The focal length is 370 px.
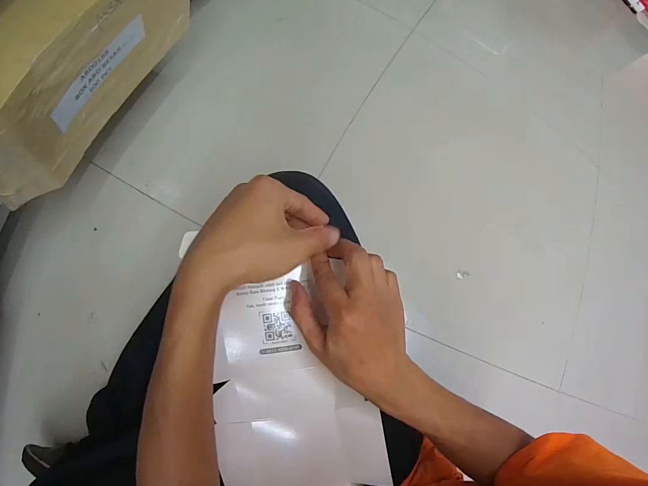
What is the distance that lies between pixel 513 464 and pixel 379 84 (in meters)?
0.66

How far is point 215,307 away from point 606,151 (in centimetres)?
103.7

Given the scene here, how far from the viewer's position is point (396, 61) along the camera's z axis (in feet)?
2.25

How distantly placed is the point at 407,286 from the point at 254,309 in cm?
31.0

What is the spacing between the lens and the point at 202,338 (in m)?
0.23

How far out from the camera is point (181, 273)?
9.57 inches

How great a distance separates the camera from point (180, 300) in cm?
23.3

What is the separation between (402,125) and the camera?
2.146ft

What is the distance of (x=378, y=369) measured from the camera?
30.4 centimetres

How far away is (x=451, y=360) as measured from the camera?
563 millimetres

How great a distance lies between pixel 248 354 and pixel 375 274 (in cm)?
14.5

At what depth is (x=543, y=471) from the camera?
23.7cm

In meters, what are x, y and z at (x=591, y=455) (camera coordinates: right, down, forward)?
(0.228, 0.194, 0.227)

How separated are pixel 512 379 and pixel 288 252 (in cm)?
52.9

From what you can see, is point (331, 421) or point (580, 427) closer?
point (331, 421)

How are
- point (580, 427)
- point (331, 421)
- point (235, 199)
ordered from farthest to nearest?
point (580, 427)
point (331, 421)
point (235, 199)

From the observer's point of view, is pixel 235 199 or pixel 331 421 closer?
pixel 235 199

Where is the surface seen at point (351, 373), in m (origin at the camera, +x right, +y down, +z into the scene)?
(0.021, 0.110, 0.302)

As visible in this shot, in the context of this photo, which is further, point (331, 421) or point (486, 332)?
point (486, 332)

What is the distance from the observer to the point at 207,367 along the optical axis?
24.0 cm

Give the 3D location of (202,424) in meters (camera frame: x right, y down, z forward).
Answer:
(-0.094, 0.125, 0.234)

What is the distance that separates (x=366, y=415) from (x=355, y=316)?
0.13m

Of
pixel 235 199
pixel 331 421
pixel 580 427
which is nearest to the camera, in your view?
pixel 235 199
